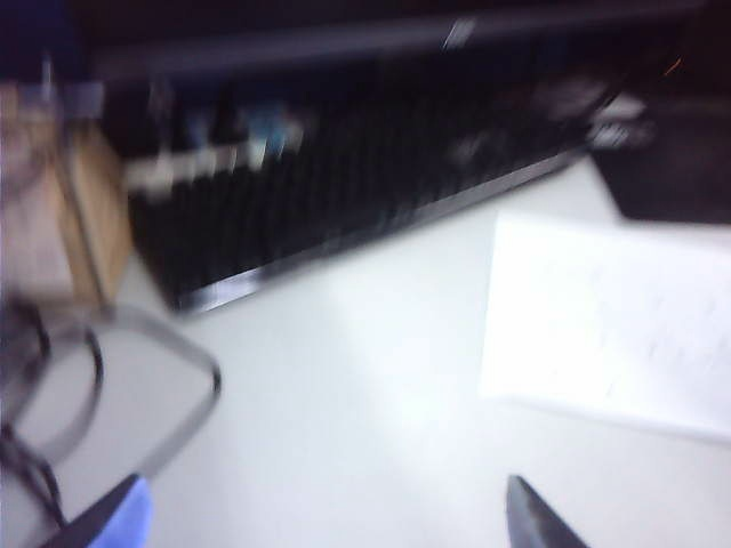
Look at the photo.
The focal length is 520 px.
From the hand's current position, the paper @ (604, 327) is to the right.
In the gripper's forward direction, the gap from the tips to the paper @ (604, 327) measures ten inches.
